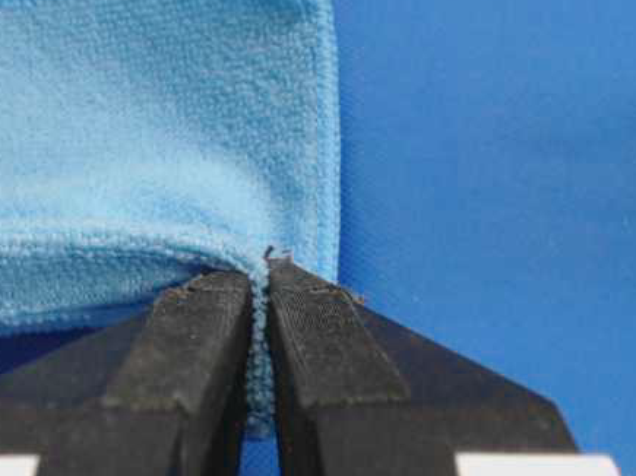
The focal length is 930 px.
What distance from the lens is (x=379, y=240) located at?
17.8cm

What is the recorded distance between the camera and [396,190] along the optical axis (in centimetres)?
18.1

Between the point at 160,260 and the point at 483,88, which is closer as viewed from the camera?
the point at 160,260

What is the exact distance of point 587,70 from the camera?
195 millimetres

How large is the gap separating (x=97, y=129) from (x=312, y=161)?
0.131ft

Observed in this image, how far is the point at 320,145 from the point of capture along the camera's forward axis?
0.548 ft

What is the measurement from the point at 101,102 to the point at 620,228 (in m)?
0.10

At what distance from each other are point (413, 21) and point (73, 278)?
92 millimetres

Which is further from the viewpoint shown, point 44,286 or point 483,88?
point 483,88

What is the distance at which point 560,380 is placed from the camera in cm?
11.5

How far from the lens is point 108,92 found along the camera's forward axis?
0.17 metres

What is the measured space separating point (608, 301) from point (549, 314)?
0.05 m

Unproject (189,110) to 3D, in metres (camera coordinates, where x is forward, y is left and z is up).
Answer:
(0.170, 0.024, 0.024)

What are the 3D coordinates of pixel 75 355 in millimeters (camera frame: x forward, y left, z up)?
(97, 26, -13)

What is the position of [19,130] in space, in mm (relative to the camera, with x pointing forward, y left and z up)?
(167, 54, 20)

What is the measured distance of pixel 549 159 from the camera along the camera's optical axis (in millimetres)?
187

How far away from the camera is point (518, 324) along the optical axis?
0.13m

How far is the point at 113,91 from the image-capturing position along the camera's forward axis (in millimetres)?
171
